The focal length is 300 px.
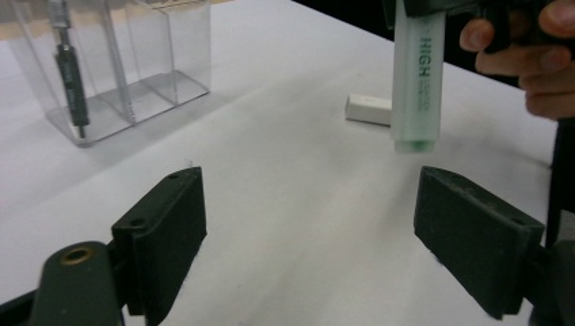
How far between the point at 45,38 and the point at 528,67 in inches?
11.08

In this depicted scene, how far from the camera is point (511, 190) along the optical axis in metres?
0.257

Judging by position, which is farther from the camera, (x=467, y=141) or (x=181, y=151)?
(x=467, y=141)

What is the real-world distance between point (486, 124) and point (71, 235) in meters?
0.399

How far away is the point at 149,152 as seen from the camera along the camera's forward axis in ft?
0.732

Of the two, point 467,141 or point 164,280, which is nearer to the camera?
point 164,280

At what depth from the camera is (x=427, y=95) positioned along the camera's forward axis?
0.150 meters

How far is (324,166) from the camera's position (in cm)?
24.3

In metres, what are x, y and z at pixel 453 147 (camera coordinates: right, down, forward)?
(0.165, -0.016, 0.291)

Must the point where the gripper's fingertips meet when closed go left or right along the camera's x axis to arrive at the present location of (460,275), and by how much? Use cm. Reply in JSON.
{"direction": "right", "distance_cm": 3.9}

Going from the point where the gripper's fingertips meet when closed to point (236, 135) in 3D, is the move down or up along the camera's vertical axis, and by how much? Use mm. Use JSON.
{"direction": "up", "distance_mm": 32}

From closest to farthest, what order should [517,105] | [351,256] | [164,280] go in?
1. [164,280]
2. [351,256]
3. [517,105]

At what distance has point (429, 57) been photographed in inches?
5.82

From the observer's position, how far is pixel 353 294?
16.8 cm

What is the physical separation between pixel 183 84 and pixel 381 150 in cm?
18.7

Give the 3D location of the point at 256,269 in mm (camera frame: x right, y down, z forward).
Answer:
(-18, 61, 170)

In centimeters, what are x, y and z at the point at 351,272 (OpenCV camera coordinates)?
(3.9, 6.6, 17.8)

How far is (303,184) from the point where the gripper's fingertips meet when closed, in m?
0.111

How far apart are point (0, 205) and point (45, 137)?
6.3 centimetres

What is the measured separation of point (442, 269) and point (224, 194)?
15.2 cm

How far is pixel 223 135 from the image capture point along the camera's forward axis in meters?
0.251

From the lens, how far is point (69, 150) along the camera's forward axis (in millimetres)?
212

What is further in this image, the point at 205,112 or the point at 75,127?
the point at 205,112

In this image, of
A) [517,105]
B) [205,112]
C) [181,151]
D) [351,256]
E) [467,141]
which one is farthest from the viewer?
[517,105]

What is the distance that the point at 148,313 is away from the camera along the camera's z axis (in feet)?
0.225

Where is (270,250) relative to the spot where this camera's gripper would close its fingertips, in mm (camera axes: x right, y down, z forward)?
(-20, 46, 67)

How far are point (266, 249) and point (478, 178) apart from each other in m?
0.205
